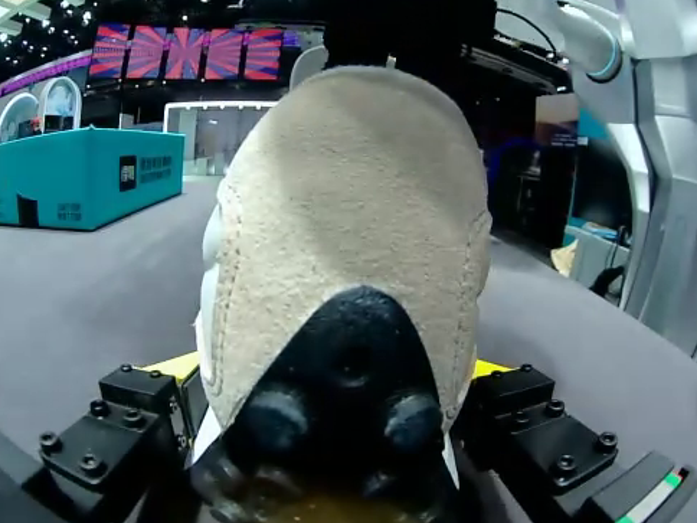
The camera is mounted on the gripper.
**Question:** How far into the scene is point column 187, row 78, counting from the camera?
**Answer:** 3.99m

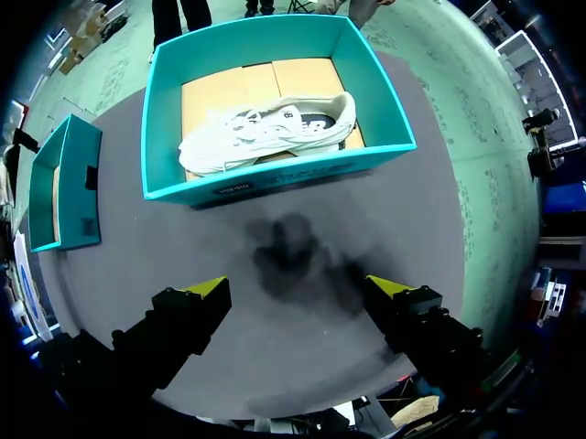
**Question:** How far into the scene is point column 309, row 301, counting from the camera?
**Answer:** 0.34m

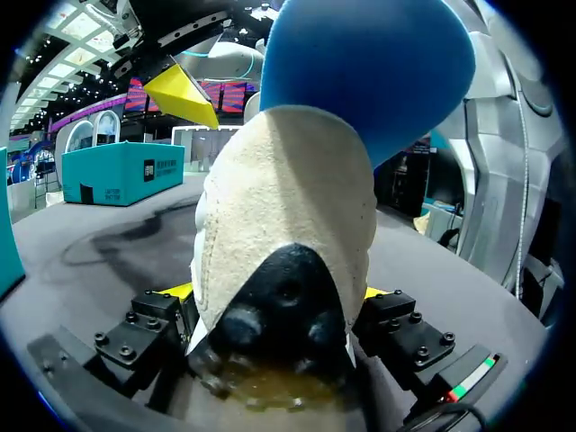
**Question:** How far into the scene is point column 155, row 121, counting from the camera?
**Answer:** 4.14m

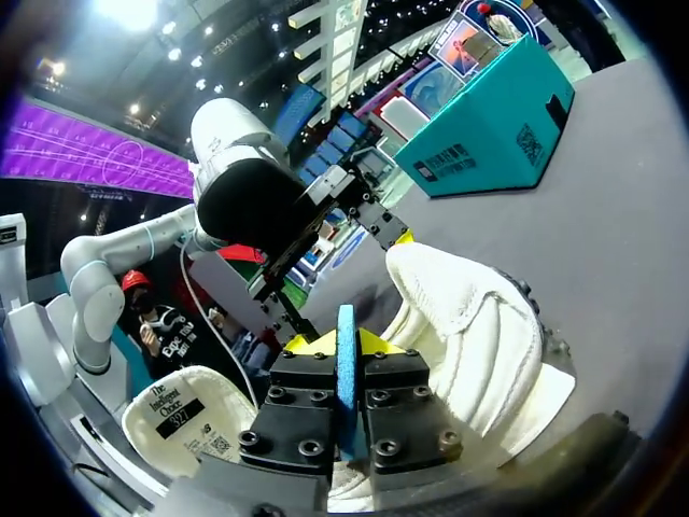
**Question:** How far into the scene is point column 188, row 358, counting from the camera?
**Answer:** 1.00m

